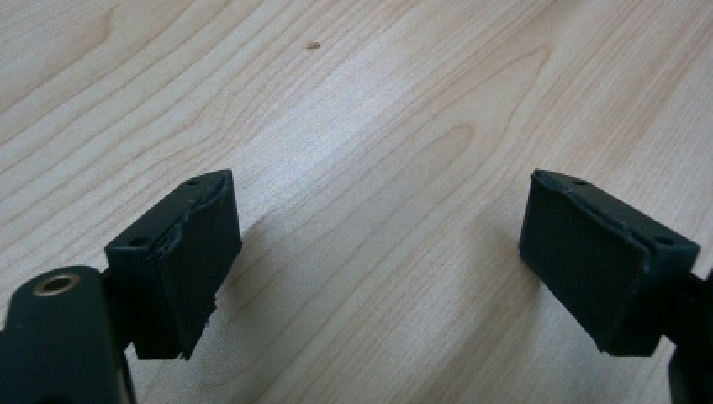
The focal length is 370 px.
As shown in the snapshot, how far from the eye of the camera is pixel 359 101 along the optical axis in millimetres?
122

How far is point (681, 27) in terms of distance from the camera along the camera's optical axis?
0.139 metres

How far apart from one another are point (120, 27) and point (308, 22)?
71 millimetres

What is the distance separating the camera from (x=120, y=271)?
5.7cm

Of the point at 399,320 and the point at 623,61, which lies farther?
the point at 623,61

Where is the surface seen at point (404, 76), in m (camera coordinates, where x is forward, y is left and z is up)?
(0.127, -0.017, 0.044)

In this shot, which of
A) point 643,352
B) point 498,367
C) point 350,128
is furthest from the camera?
point 350,128

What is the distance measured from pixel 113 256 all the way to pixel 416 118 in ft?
0.304

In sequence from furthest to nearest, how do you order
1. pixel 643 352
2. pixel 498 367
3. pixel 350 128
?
pixel 350 128, pixel 498 367, pixel 643 352

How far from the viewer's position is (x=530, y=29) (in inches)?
5.42

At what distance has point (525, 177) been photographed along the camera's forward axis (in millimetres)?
111

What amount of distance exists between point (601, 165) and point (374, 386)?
0.095 meters

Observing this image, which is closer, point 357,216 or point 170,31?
point 357,216

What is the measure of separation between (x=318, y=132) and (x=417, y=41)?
5.4 centimetres

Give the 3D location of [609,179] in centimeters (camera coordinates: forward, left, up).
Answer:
(11.1, -7.8, 0.7)

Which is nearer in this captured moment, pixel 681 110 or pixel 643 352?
pixel 643 352

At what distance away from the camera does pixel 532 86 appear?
0.126 metres

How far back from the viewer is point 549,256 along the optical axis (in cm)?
7.8

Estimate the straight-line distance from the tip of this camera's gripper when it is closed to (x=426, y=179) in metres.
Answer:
0.017

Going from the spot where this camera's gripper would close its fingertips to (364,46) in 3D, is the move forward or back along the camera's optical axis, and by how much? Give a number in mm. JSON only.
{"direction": "forward", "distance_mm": 25}

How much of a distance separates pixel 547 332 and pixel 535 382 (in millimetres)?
13

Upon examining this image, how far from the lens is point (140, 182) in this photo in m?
0.109

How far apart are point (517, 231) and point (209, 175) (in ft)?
0.274

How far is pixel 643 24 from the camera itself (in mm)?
140

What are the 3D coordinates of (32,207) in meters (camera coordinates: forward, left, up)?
(0.105, 0.094, -0.002)

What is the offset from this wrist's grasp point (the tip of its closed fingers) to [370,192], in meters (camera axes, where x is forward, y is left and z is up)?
(0.001, 0.001, -0.002)

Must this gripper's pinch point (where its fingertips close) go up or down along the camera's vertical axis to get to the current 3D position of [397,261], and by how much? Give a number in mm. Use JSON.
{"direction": "down", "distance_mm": 21}
